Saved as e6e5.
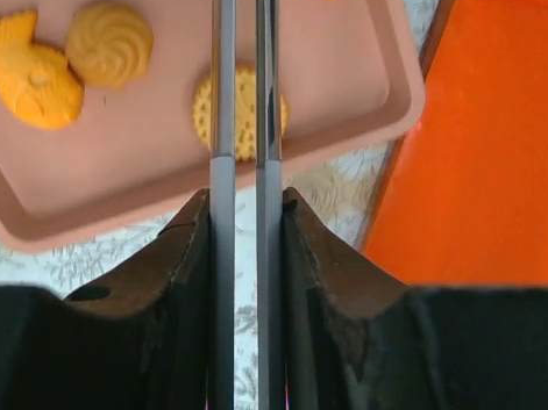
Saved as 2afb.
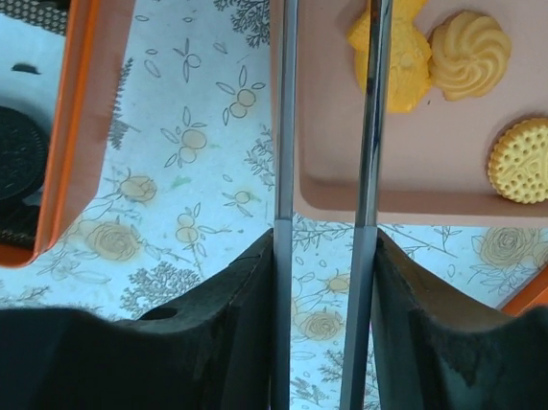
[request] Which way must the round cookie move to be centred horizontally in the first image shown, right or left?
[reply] right
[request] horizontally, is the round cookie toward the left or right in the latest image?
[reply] right
